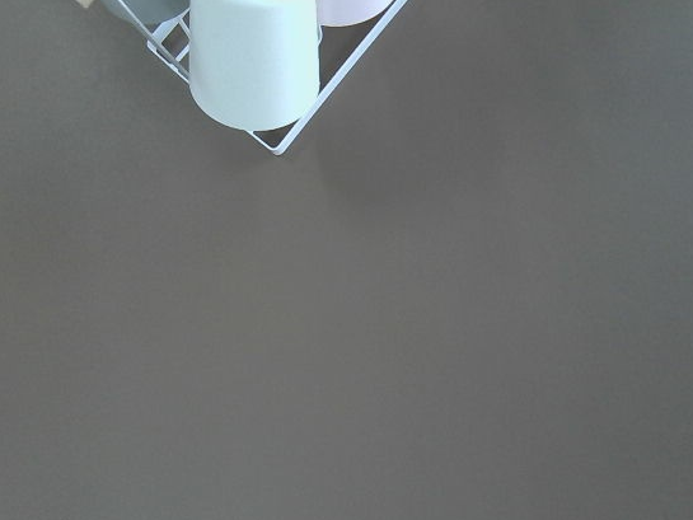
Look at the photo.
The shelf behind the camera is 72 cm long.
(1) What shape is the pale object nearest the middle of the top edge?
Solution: It is roughly cylindrical, with a rounded edge at its lower end.
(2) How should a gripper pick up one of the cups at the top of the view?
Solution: Grip it gently around its sides and lift it clear of the wire frame before moving it away.
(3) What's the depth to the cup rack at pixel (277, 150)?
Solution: 42.6 cm
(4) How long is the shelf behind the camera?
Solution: The shelf behind the camera is 72 cm long.
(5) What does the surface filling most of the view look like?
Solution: A plain, smooth grey-brown surface
